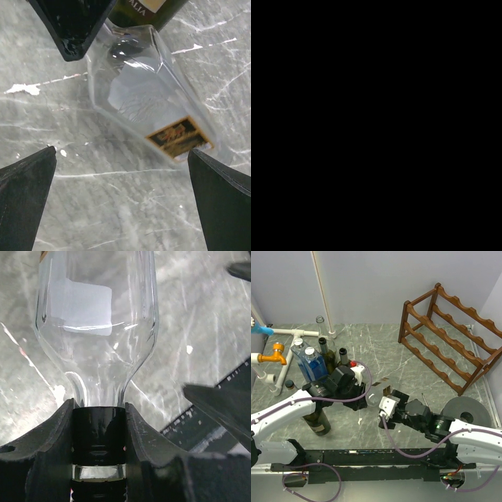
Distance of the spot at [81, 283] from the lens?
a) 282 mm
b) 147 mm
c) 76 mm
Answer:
b
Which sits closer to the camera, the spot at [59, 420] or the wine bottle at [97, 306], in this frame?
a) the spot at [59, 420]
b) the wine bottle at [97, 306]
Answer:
a
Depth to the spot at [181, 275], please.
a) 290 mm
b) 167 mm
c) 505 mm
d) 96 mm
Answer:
a
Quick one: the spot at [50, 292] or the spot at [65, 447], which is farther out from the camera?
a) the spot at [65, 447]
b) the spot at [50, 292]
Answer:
b
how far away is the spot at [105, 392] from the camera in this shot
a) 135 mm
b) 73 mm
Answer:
a
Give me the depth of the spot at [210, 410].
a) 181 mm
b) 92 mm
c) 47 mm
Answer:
a
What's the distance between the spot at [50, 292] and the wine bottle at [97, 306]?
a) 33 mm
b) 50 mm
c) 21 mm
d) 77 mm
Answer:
a
